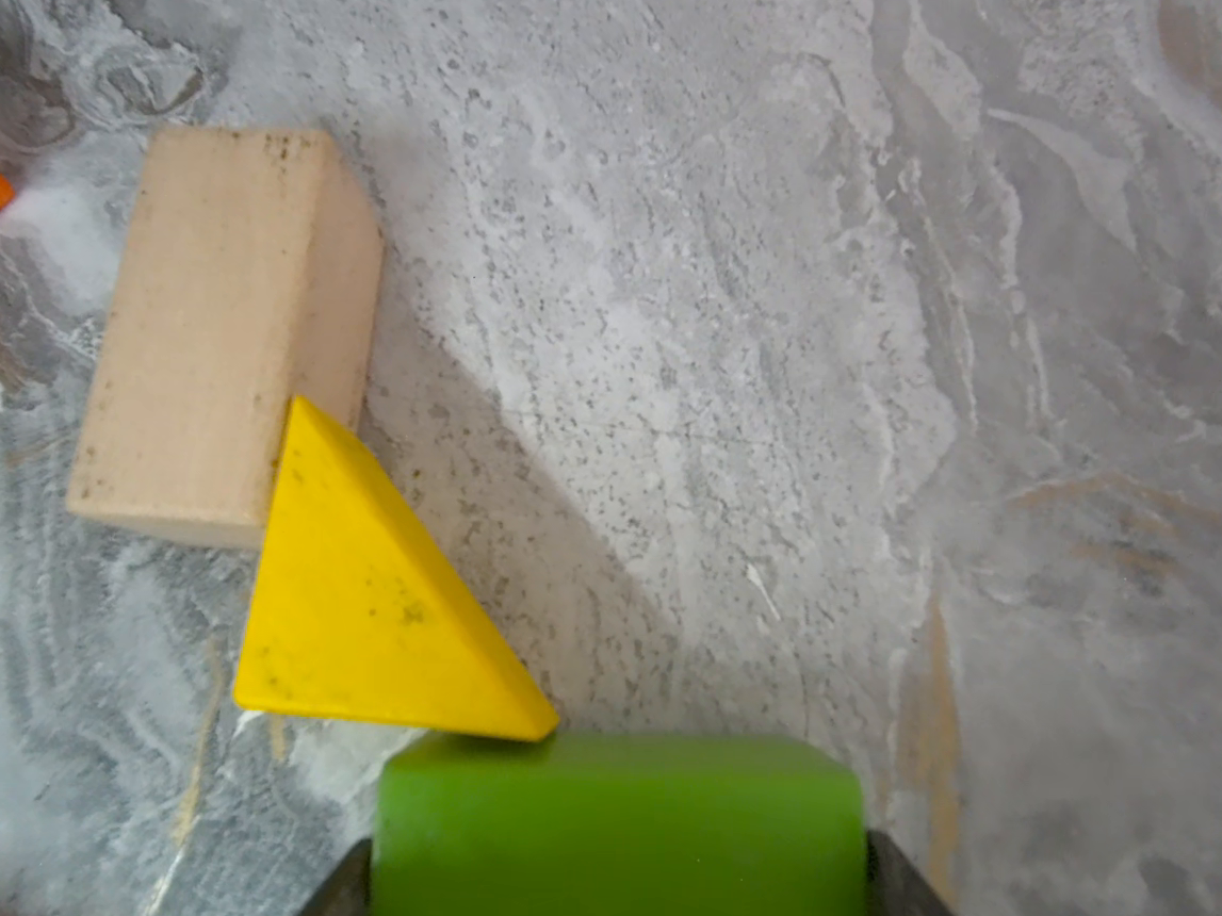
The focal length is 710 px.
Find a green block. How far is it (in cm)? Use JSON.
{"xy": [618, 890], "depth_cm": 8.6}
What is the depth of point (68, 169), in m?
0.146
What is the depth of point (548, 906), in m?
0.086
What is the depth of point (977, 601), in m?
0.124
